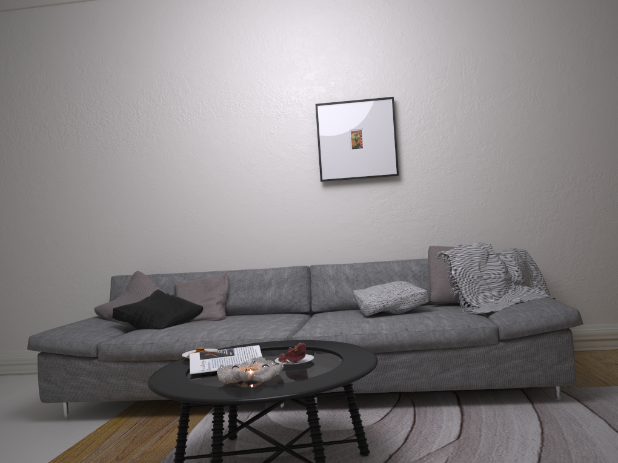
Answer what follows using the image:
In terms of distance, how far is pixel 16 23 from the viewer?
439 centimetres

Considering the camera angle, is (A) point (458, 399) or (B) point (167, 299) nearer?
(A) point (458, 399)

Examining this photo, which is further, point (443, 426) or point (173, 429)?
point (173, 429)

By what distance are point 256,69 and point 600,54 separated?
2.49 m

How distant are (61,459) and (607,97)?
4.01 m

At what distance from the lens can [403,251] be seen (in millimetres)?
3944

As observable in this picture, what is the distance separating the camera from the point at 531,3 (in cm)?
378

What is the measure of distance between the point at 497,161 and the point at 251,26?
2096mm

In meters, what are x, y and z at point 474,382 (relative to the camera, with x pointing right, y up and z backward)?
(0.86, -0.78, -2.76)

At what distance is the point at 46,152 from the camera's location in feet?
14.3

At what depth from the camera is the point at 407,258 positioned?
394 centimetres

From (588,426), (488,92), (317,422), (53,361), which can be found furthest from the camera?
(488,92)

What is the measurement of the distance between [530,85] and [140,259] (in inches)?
126

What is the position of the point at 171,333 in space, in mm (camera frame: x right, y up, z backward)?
(-789, -590, -3126)

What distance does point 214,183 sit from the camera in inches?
164

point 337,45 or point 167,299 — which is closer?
point 167,299

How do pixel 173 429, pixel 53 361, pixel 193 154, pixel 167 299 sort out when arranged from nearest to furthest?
pixel 173 429 < pixel 53 361 < pixel 167 299 < pixel 193 154

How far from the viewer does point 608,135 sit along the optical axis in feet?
12.2

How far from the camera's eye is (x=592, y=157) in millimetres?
3729

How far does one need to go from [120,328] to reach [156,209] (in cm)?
111

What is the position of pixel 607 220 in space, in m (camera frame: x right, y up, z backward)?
(2.11, 0.08, -3.72)

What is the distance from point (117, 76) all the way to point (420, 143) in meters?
2.41

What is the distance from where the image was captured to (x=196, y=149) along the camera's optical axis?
417 cm
